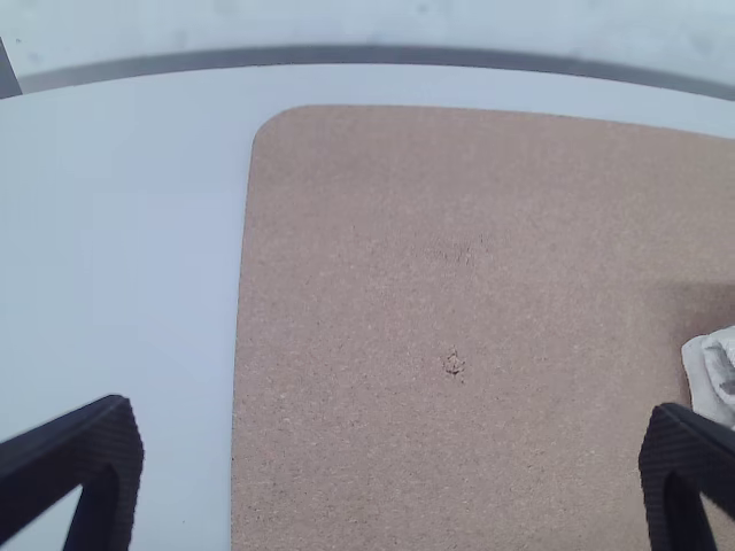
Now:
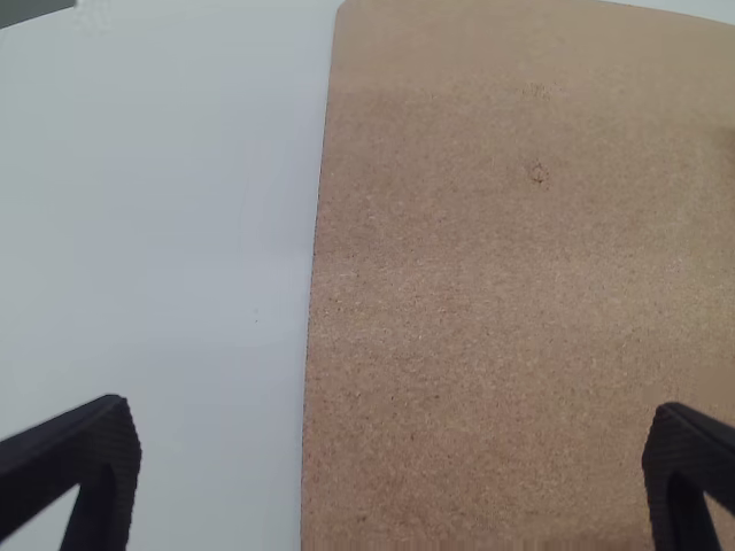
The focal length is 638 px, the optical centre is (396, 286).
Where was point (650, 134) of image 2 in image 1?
[579, 303]
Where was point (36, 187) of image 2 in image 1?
out of view
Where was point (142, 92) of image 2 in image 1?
[55, 238]
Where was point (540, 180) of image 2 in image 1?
[455, 372]
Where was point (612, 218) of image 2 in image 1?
[527, 412]
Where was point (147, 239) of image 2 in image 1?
hidden
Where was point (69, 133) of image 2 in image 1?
out of view
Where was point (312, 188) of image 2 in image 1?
[226, 381]
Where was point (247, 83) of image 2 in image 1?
[157, 238]
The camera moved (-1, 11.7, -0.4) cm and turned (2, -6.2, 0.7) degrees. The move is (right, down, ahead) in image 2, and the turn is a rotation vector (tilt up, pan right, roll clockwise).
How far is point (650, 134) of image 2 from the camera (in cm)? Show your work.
Same point in image 1: (579, 303)
Lens distortion: too large to triangulate
Depth: about 35.9 cm
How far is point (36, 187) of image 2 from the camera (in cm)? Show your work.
Same point in image 1: out of view, so can't triangulate
Depth: about 34.6 cm
